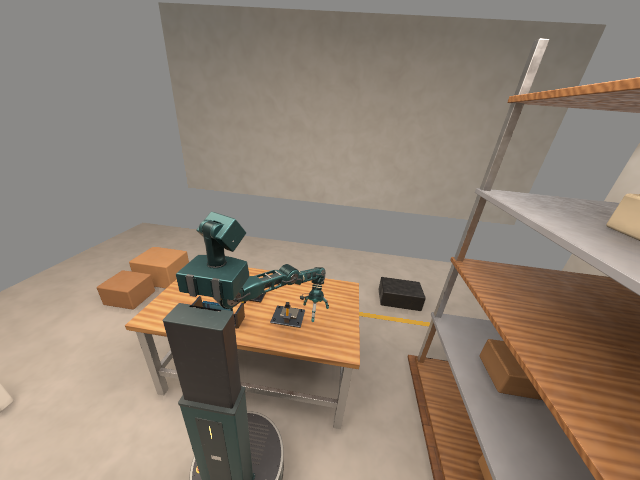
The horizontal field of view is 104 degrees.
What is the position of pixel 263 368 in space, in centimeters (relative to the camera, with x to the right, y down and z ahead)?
(-51.9, 118.0, 228.6)

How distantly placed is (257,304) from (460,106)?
600.7cm

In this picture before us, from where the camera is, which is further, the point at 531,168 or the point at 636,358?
the point at 531,168

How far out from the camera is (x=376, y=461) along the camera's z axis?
5.666 feet

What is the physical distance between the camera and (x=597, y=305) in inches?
59.22

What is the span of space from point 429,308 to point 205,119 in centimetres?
651.0

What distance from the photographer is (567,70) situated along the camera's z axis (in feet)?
16.11

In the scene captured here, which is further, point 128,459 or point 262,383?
point 262,383

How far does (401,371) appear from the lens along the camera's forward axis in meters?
2.37

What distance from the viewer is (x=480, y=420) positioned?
1.40 metres

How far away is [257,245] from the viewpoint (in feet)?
14.29

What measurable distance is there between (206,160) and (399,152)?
16.379ft

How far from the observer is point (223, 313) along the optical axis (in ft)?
2.80

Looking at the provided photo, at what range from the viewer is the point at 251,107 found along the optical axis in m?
5.96

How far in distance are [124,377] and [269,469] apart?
1.53 m

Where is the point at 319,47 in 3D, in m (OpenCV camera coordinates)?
(-0.011, -4.077, 5.274)

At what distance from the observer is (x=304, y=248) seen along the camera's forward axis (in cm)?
439.1

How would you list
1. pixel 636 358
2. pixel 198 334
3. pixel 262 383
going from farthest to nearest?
1. pixel 262 383
2. pixel 636 358
3. pixel 198 334

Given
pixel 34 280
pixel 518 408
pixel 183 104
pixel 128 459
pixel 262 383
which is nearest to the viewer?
pixel 518 408

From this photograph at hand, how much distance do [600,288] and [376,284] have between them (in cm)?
221.7

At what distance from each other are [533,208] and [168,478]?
2687mm

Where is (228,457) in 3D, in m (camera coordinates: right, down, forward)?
(-0.415, 0.987, 1.130)

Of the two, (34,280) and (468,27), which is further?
(468,27)
